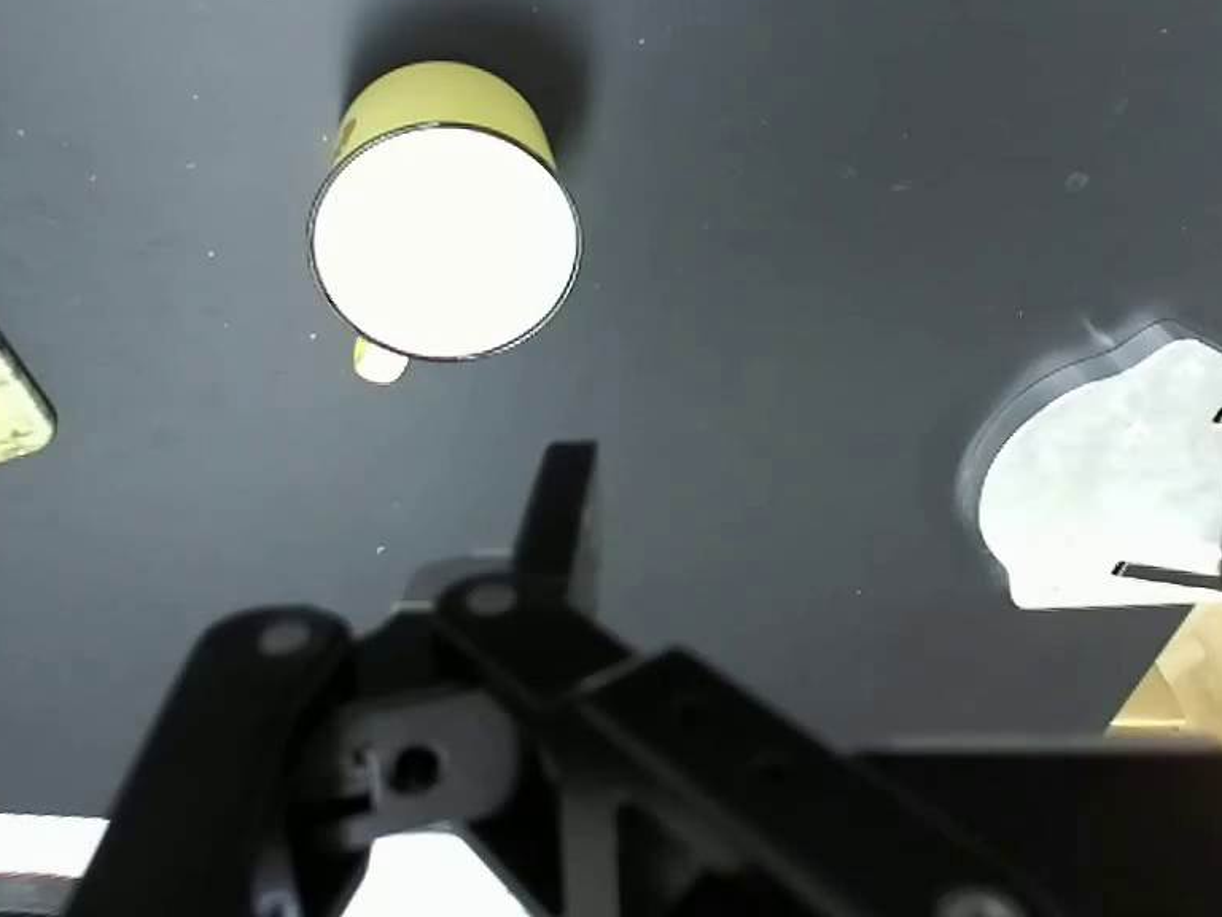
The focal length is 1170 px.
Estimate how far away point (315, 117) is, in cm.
47.1
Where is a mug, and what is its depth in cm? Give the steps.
Pixel: (449, 97)
Endpoints: (380, 79), (489, 354)
Size in the image = sqrt((489 - 380)^2 + (354 - 79)^2) = 296 px
True size ≈ 11.3 cm
Distance = focal length * true size / size in the image = 1170 * 11.3 / 296 = 44.7 cm
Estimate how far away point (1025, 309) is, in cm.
59.3
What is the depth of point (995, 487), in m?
0.63
